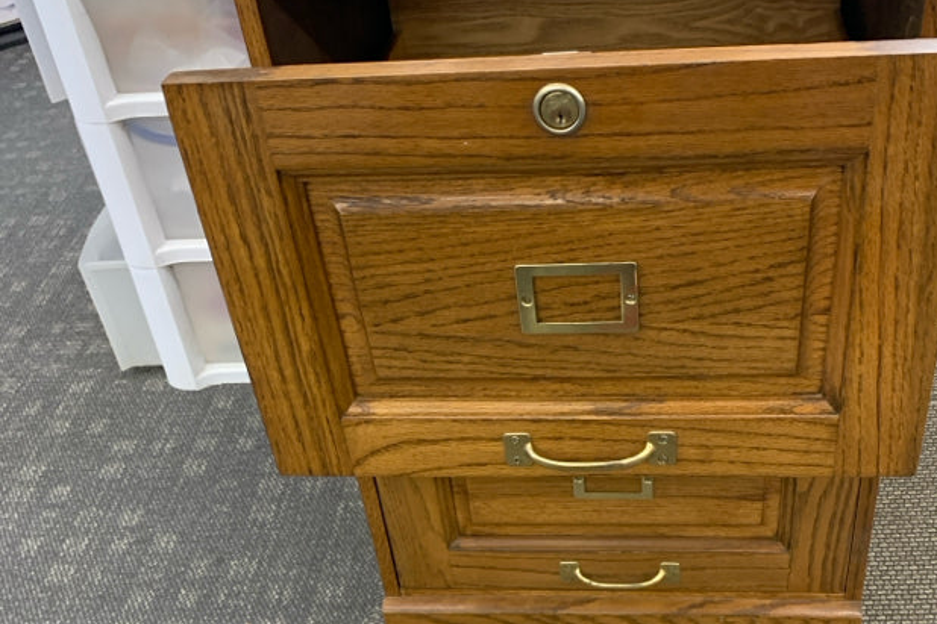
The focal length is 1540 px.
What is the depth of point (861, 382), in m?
1.114
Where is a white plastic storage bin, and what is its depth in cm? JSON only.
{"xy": [123, 123], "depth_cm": 162.2}
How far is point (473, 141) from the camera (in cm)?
103.5
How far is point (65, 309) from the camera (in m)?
2.045
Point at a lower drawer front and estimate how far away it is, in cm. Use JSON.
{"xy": [628, 535], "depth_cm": 131.3}
